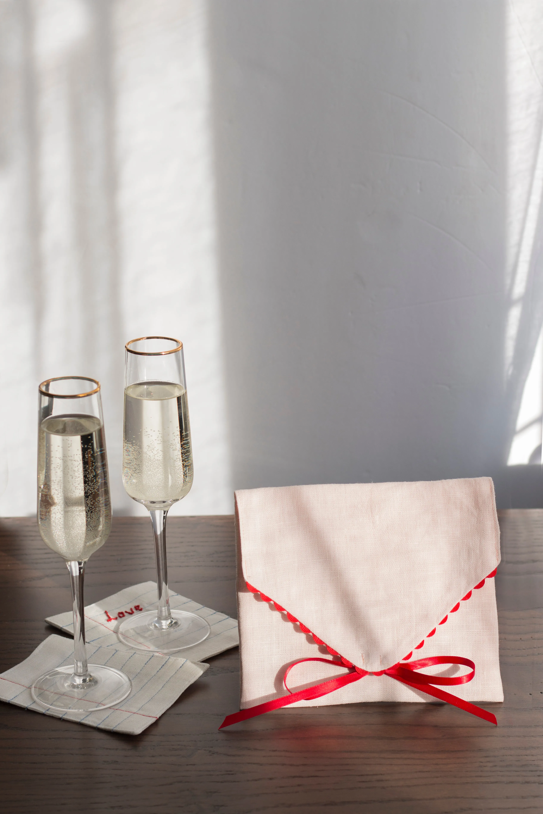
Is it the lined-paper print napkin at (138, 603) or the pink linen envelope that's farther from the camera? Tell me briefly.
The lined-paper print napkin is more distant.
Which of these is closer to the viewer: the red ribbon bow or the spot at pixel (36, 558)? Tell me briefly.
I'd say the red ribbon bow.
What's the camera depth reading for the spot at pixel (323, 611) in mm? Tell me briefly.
It's roughly 838 mm from the lens.
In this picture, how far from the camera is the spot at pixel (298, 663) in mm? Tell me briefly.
I'd say 834 mm.
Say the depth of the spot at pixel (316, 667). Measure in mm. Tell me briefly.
The spot at pixel (316, 667) sits about 838 mm away.
